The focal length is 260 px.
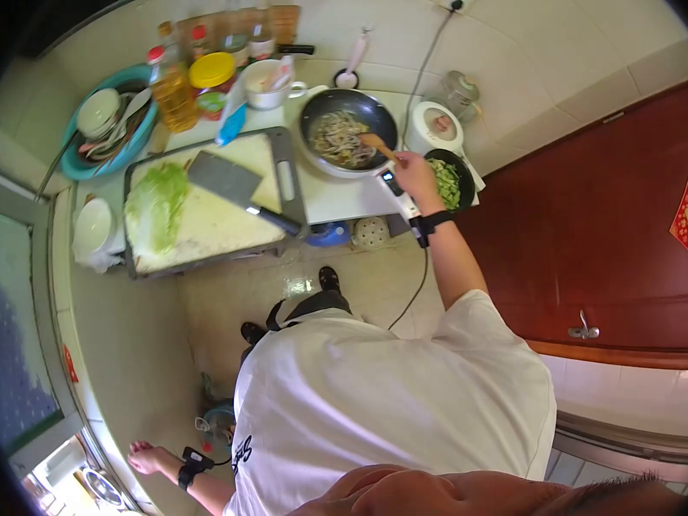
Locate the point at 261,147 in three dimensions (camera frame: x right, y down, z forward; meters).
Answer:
(-0.189, -0.250, 0.541)

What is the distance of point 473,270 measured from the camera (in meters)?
0.437

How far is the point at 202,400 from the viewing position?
1.043 metres

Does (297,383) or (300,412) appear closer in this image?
(300,412)

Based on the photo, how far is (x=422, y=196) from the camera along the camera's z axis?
0.497 metres

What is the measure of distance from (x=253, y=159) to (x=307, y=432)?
527 millimetres

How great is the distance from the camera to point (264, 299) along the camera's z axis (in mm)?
1321

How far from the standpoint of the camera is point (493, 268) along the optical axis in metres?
1.057

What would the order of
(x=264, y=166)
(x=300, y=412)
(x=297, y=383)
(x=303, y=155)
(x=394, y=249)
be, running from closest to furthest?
(x=300, y=412) → (x=297, y=383) → (x=264, y=166) → (x=303, y=155) → (x=394, y=249)

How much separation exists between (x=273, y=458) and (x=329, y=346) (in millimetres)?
173

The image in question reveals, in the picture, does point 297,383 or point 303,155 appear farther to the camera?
point 303,155

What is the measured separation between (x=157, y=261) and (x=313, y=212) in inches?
19.44

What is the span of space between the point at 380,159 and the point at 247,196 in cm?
39.9

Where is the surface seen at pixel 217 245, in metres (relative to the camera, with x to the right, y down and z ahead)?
(-0.258, -0.027, 0.495)

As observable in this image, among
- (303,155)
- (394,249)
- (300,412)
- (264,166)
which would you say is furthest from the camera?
(394,249)

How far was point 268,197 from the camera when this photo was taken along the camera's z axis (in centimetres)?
53.0

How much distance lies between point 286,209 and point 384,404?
43.0cm

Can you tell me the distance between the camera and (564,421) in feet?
1.881

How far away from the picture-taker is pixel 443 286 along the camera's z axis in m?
0.461

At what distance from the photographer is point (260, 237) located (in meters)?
0.516

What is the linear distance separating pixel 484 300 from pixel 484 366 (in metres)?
0.174

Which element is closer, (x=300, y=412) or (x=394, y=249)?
(x=300, y=412)

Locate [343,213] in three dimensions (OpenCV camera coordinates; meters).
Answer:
(-0.001, -0.137, 0.802)
